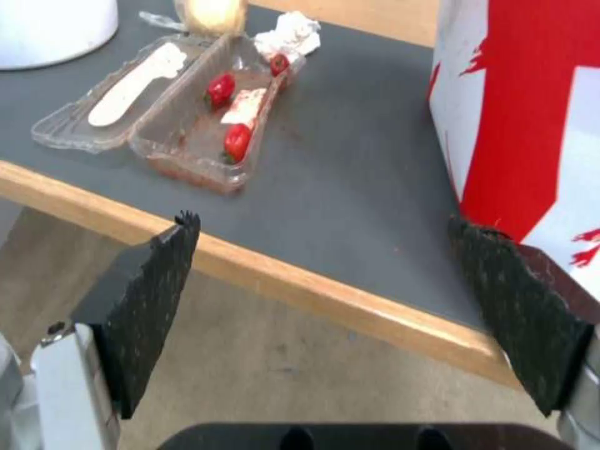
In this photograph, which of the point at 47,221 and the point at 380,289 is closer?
the point at 380,289

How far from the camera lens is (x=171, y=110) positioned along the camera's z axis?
0.924 feet

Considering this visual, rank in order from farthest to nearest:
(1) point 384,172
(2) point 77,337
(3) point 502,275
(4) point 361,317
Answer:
(1) point 384,172 → (4) point 361,317 → (3) point 502,275 → (2) point 77,337

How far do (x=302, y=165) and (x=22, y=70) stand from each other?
0.321m

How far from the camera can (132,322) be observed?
79 mm

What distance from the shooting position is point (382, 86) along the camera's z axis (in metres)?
0.399

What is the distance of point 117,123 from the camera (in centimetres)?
29.9

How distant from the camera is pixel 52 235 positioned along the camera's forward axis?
112.2 cm

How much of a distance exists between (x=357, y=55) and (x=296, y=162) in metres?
0.221

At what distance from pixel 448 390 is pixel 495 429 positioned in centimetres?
107.5

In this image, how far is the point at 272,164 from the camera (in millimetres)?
290

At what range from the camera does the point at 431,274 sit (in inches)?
9.18

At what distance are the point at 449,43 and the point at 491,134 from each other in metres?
0.079

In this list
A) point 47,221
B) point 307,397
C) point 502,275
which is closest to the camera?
point 502,275

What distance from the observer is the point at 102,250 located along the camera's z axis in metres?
1.123

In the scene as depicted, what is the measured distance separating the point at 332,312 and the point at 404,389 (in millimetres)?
847

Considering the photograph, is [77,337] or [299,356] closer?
[77,337]

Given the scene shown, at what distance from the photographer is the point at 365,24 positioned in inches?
20.42

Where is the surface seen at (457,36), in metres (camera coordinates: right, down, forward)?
(0.109, -0.099, 0.210)

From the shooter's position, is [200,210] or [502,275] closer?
[502,275]

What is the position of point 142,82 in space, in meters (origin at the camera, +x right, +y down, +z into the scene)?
(-0.165, -0.114, 0.318)

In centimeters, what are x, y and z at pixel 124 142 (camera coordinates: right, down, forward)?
(-15.3, -5.5, 26.4)

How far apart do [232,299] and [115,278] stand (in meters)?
1.018
